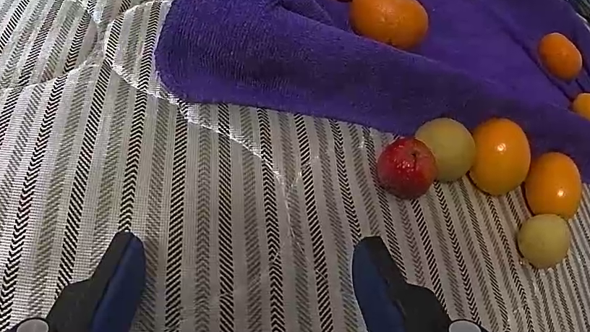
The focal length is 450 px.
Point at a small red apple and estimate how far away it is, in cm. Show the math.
Position in the image: (407, 166)
Endpoints: (387, 191), (426, 145)
Apparent span = √((426 - 387)² + (191 - 145)²) = 60 px
Real span ≈ 2.3 cm
Distance from the camera = focal length × real span / apparent span = 450 × 2.3 / 60 = 17.2 cm
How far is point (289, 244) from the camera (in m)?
0.141
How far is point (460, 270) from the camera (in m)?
0.154
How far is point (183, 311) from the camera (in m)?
0.117
